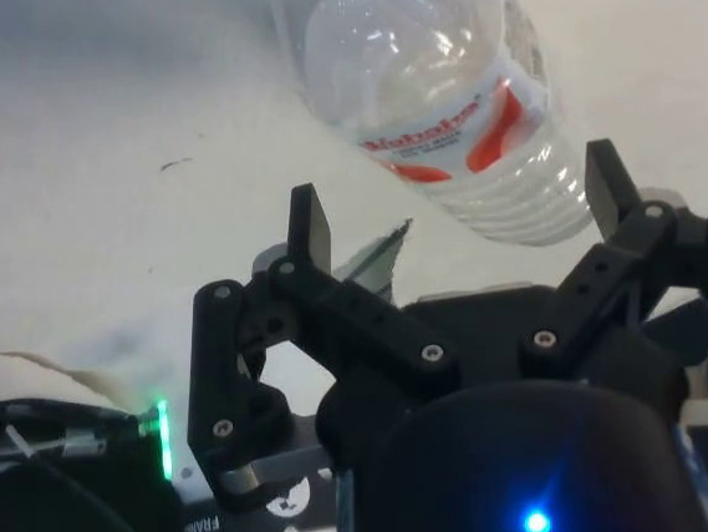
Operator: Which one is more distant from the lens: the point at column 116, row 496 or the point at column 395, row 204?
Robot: point at column 116, row 496
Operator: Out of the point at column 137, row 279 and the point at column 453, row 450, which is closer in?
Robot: point at column 453, row 450
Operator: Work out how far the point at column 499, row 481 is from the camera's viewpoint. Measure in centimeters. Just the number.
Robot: 10.5
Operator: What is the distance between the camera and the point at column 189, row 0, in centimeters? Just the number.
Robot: 24.6
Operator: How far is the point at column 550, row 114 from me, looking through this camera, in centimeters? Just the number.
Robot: 25.2
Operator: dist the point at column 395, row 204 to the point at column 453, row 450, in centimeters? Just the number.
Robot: 31.3
